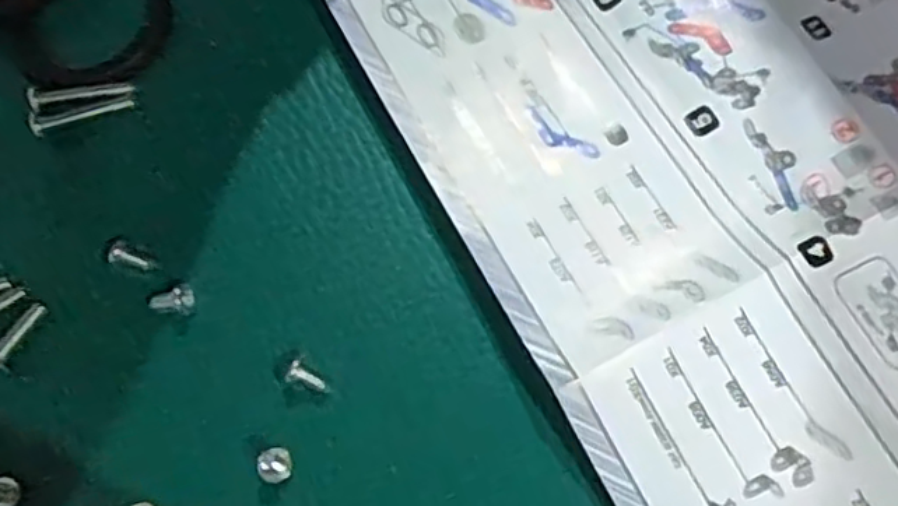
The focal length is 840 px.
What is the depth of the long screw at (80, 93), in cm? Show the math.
Edges: (26, 96), (135, 90)
Real span ≈ 2.4 cm
Span in pixels = √((135 − 26)² + (96 − 90)²) = 109 px
Distance from the camera = focal length × real span ÷ span in pixels = 840 × 2.4 ÷ 109 = 18.5 cm
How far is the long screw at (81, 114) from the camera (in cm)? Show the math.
Edges: (27, 124), (134, 106)
Real span ≈ 2.4 cm
Span in pixels = √((134 − 27)² + (124 − 106)²) = 109 px
Distance from the camera = focal length × real span ÷ span in pixels = 840 × 2.4 ÷ 109 = 18.5 cm
